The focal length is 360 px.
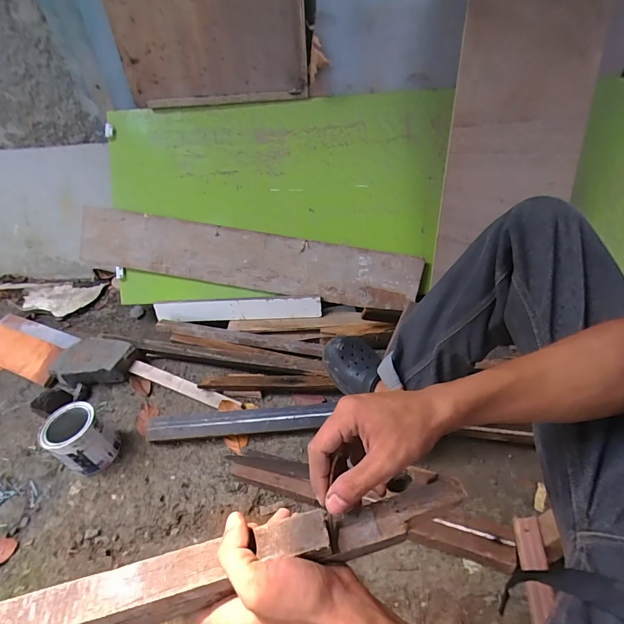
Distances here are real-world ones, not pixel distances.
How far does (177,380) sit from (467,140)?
3.224 ft

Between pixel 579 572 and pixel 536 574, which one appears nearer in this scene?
pixel 579 572

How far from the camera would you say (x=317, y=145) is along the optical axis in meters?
1.03

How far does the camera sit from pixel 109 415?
0.91 metres

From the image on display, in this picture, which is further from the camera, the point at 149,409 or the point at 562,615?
the point at 149,409

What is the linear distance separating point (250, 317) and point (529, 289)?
760 millimetres

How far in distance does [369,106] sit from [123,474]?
3.754ft

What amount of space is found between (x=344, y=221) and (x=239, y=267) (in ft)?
1.17

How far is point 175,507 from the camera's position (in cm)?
74.1

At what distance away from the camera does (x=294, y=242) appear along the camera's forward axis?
1039 millimetres

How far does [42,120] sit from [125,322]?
26.30 inches

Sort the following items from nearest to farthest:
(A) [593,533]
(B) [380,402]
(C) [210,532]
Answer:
(B) [380,402]
(A) [593,533]
(C) [210,532]

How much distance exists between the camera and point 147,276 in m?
1.04

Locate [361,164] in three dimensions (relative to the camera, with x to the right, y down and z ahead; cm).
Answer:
(14.7, -44.1, 106.2)

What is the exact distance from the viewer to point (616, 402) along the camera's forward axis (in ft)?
1.08

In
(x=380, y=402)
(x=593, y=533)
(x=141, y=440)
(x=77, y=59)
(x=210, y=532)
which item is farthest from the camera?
(x=77, y=59)

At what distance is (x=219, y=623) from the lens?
255 mm

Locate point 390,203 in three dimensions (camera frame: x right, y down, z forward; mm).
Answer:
(241, -335, 1100)

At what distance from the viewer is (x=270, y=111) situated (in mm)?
1005

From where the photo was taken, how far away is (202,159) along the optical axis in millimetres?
1015

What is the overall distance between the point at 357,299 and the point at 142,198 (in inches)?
29.05

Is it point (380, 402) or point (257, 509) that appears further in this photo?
point (257, 509)

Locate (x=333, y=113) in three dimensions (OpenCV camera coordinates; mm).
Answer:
(60, -560, 1003)
